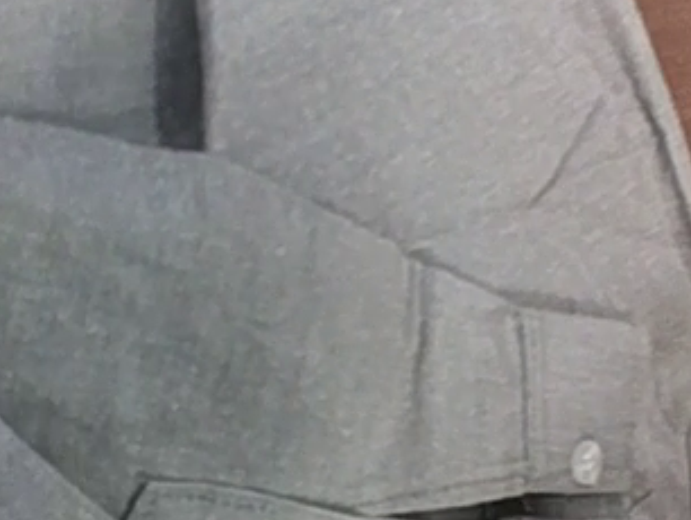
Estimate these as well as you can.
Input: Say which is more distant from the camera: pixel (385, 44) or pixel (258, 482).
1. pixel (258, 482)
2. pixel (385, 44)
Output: 2.
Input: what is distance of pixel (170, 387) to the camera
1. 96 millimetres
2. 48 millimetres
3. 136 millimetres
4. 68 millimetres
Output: 3.
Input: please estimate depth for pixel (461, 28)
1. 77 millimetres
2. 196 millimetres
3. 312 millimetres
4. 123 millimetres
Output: 2.
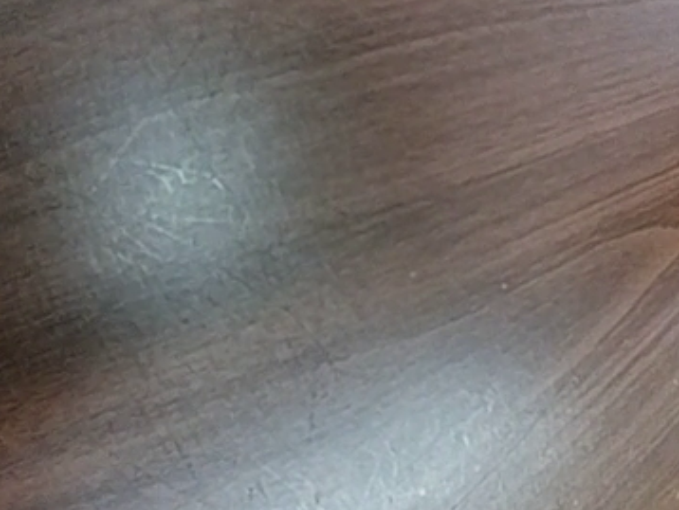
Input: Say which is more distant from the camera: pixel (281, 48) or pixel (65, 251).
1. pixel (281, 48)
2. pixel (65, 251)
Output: 1.
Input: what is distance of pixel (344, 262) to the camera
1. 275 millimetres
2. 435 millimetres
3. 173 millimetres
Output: 3.
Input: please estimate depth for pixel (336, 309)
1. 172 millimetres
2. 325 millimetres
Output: 1.
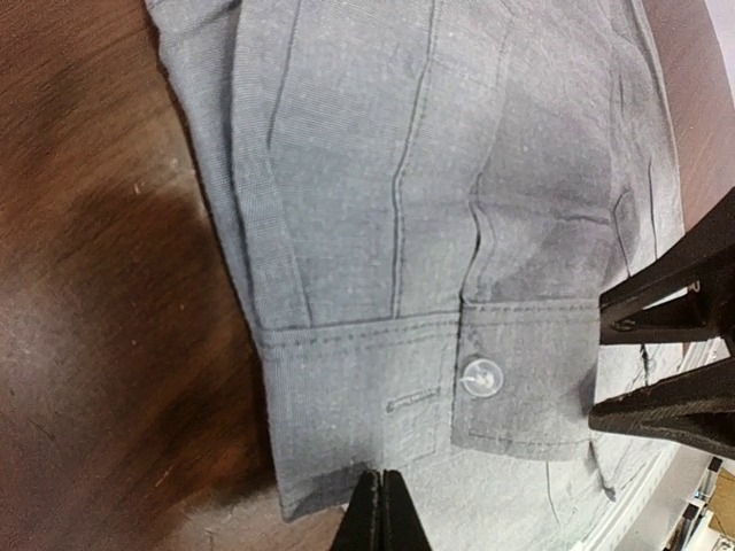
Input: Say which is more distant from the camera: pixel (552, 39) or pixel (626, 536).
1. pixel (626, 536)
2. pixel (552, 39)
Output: 1.
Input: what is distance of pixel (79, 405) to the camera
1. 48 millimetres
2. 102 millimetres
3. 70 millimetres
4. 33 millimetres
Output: 3.
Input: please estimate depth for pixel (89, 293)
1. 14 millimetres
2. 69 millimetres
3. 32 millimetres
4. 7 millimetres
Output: 2.
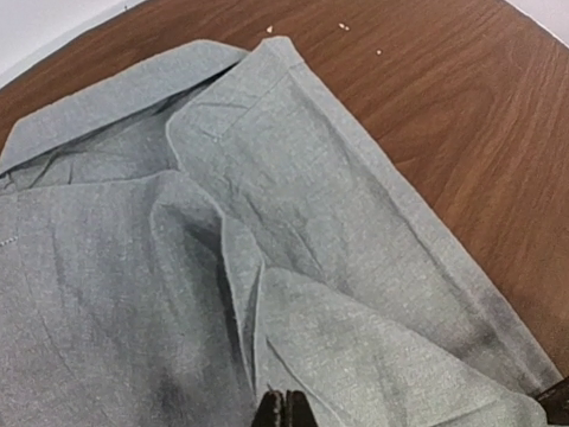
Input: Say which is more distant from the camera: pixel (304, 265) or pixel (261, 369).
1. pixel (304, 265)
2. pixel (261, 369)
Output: 1.
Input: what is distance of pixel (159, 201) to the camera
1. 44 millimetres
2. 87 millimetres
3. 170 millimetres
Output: 3.
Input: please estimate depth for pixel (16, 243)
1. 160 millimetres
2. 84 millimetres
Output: 1.
